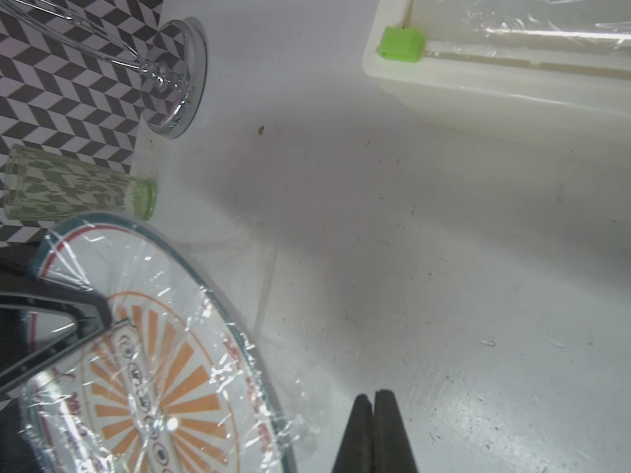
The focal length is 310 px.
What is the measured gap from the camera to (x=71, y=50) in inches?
17.67

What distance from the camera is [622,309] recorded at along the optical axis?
5.68 inches

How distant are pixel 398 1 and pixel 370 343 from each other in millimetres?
201

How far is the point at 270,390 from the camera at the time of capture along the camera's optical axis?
12.1 cm

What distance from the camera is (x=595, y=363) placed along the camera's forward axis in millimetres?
151

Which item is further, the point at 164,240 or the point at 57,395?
the point at 57,395

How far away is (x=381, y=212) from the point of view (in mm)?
231

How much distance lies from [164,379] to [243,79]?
0.30m

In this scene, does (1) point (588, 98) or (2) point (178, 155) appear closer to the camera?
(1) point (588, 98)

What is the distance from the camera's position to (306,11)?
0.956ft

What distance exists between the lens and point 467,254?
192mm

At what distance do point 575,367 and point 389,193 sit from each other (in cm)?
14.7

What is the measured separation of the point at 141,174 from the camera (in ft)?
1.58

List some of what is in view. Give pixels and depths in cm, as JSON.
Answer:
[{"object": "plastic wrap", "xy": [188, 309], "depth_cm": 13.7}]

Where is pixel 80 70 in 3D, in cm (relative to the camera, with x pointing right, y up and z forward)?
(-33.4, 22.2, 46.4)

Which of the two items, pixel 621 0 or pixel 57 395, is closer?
pixel 621 0

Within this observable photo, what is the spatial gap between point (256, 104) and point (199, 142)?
4.20 inches

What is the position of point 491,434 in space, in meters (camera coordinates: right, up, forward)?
(0.107, -0.112, 0.180)
